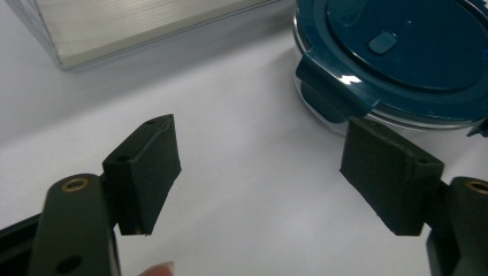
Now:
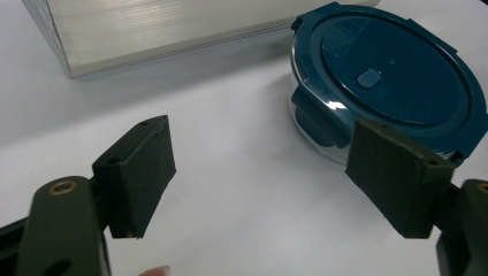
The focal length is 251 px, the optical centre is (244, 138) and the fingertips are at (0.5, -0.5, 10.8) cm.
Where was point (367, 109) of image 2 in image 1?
[382, 78]
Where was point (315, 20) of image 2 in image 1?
out of view
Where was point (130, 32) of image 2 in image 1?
[120, 17]
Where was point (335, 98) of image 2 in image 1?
[345, 68]
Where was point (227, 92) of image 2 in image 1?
[228, 72]
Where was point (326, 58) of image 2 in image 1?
[332, 24]
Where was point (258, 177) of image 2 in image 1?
[265, 161]
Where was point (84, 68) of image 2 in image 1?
[76, 59]
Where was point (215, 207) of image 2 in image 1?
[221, 195]
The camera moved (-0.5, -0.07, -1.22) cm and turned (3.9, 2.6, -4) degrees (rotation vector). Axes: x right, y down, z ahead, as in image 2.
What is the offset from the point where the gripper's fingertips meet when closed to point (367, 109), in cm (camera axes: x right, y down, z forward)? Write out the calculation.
In image 1: (382, 78)
Lens distortion: small
Without the rotation = (382, 78) rotated by (-3.9, -2.6, 4) degrees = (369, 106)
Shift in y = 106 − 109 = -3 px, too small to triangulate
Depth by eye ≈ 15.9 cm
Right of the camera = (x − centre x) × depth ÷ focal length = (367 − 244) × 15.9 ÷ 251 = 7.8 cm
Down from the camera = (y − centre y) × depth ÷ focal length = (109 − 138) × 15.9 ÷ 251 = -1.8 cm
Offset = (right, down, depth) − fingertips = (7.8, -1.8, 15.9) − (0.5, -0.5, 10.8) = (7.3, -1.3, 5.1) cm
Is that point where the fingertips would close? no
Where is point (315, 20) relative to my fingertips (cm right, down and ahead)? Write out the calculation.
In image 1: out of view, so can't triangulate
Depth by eye ≈ 19.6 cm
Right of the camera ≈ 5.7 cm
Down from the camera ≈ -9.3 cm
Offset = (right, down, depth) − fingertips = (5.7, -9.3, 19.6) − (0.5, -0.5, 10.8) = (5.2, -8.8, 8.8) cm
Is that point where the fingertips would close? no
